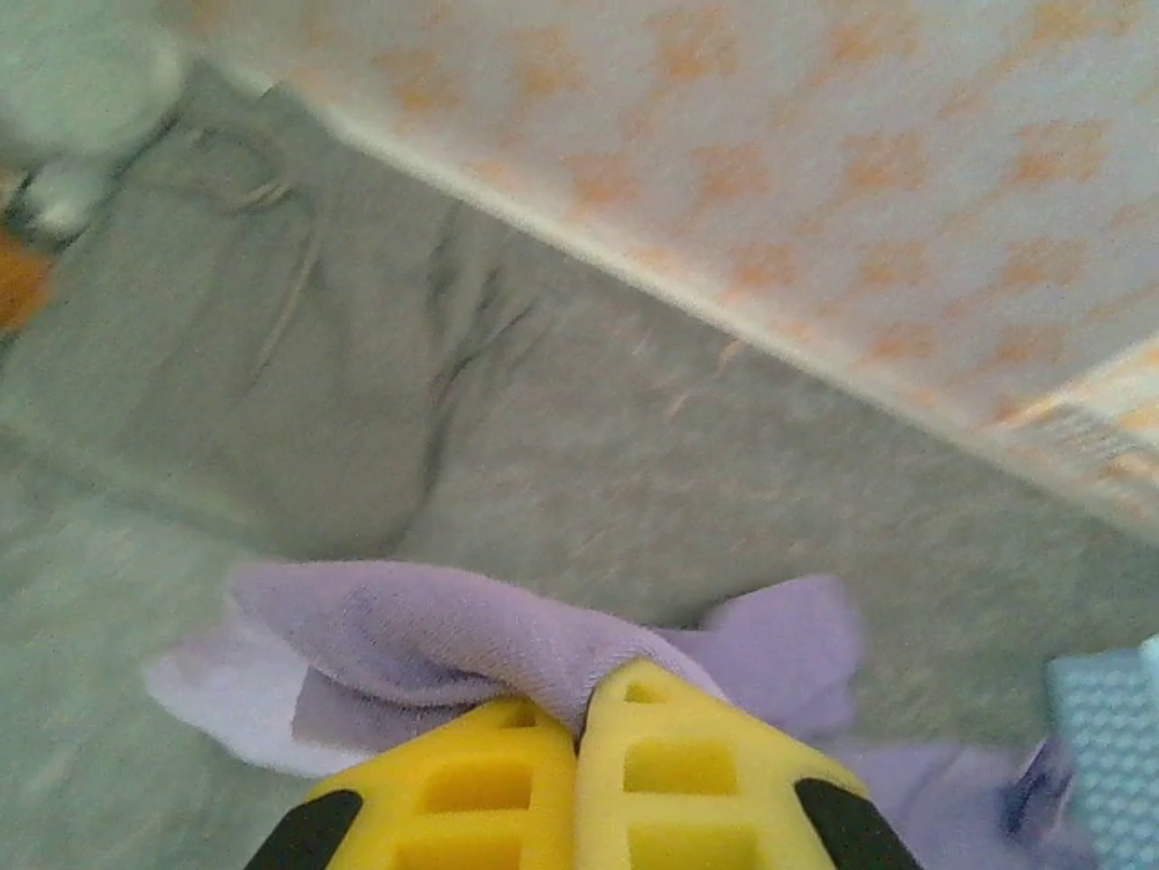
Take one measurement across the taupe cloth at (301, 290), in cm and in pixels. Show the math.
True size ≈ 23.4 cm
Opposite edges: (170, 506), (378, 164)
Apparent size = √((378 − 170)² + (506 − 164)²) = 400 px
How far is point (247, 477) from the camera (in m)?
0.365
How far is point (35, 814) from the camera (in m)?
0.317
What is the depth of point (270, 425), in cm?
37.5
